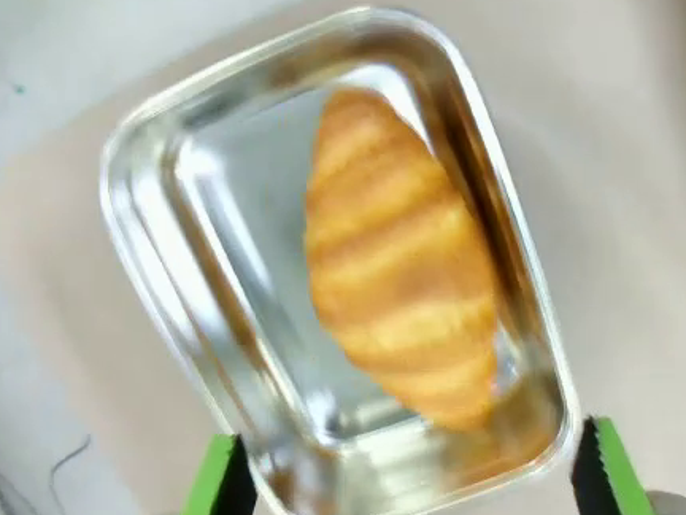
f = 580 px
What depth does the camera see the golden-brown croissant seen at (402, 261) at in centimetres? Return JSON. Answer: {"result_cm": 18.4}
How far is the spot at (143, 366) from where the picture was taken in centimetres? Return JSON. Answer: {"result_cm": 26.3}
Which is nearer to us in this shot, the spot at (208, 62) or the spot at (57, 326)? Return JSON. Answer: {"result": "spot at (208, 62)"}
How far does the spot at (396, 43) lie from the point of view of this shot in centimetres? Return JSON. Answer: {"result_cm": 19.5}
